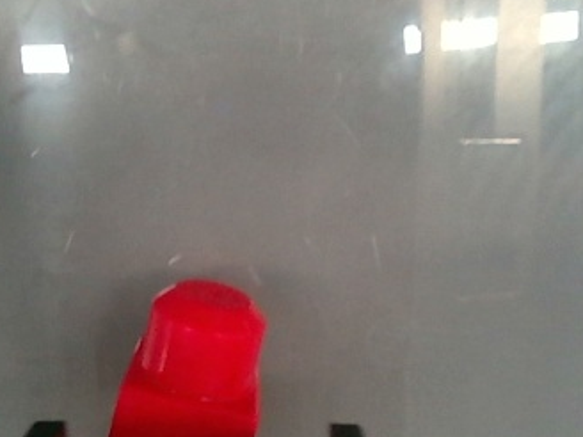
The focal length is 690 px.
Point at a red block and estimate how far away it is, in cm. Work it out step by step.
Position in the image: (187, 411)
Edge pixels: (119, 399), (254, 432)
Span in pixels = sqrt((254 - 119)^2 + (432 - 399)^2) = 139 px
Real span ≈ 3.0 cm
Depth = focal length * real span / span in pixels = 690 * 3.0 / 139 = 14.9 cm
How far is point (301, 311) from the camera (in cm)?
17.9
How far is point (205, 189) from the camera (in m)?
0.172
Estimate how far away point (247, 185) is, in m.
0.172
